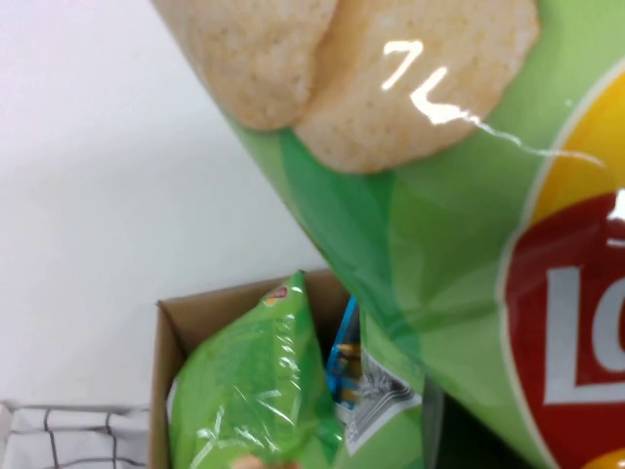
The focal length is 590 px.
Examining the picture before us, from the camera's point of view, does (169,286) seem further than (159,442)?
Yes

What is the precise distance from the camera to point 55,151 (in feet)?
1.350

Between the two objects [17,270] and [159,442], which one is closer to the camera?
[159,442]

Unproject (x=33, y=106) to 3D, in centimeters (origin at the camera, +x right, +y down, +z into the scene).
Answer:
(-18.2, -8.9, 39.4)

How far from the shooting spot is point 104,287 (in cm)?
47.7

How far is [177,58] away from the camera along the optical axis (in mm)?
380

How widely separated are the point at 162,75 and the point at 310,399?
22.7 cm

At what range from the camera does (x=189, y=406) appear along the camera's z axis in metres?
0.365

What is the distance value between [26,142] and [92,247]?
0.091 metres

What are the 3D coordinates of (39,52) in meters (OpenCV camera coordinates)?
(-0.170, -0.120, 0.376)

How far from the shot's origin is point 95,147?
411 mm

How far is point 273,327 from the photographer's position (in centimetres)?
38.1

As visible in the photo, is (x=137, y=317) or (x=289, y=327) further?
(x=137, y=317)

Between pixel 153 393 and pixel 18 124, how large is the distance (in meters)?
0.201

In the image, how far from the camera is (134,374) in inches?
21.68

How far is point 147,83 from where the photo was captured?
1.272ft

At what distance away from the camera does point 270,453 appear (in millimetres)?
337

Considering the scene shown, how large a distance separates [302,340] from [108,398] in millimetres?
277

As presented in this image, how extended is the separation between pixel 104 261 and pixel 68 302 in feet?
0.187

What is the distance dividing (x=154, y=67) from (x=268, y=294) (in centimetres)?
17.0

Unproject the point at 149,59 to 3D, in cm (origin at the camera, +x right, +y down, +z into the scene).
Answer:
(-10.2, -11.7, 38.0)
